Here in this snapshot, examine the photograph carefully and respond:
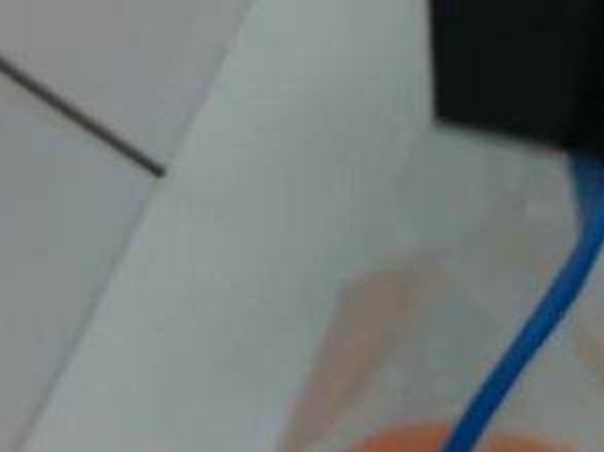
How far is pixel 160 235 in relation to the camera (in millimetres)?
519

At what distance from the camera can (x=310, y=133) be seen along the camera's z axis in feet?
1.55

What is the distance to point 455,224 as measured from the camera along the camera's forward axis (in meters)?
0.38

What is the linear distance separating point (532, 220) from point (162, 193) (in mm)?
217

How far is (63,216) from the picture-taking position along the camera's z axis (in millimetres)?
505

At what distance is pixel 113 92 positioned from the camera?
1.681 feet

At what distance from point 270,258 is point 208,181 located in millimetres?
74

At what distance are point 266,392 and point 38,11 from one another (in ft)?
0.58

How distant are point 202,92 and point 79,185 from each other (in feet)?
0.23

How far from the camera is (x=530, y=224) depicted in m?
0.36

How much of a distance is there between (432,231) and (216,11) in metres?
0.19

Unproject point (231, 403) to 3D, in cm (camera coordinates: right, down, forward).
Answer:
(-2.4, 6.0, 42.1)

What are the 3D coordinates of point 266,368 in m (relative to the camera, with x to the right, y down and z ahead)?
(-0.012, 0.047, 0.416)

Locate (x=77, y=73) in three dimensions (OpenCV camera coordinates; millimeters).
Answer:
(-87, -59, 499)

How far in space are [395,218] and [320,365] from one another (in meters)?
0.05

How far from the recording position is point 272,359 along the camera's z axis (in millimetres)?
415

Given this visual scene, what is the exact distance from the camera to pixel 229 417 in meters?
0.42

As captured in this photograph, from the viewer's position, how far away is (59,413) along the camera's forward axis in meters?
0.51
